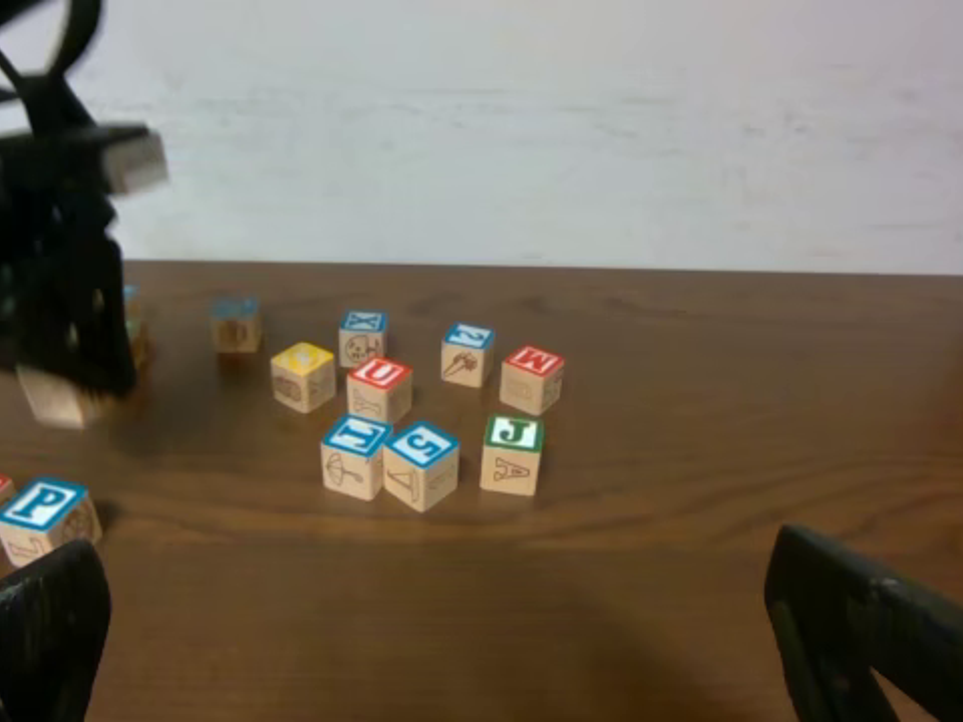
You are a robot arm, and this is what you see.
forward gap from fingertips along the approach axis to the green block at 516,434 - 232 mm
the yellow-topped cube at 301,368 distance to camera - 405 mm
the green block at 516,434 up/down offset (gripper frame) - down 112 mm
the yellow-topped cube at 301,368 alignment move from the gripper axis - left 77 mm; down 102 mm
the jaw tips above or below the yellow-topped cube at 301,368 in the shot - below
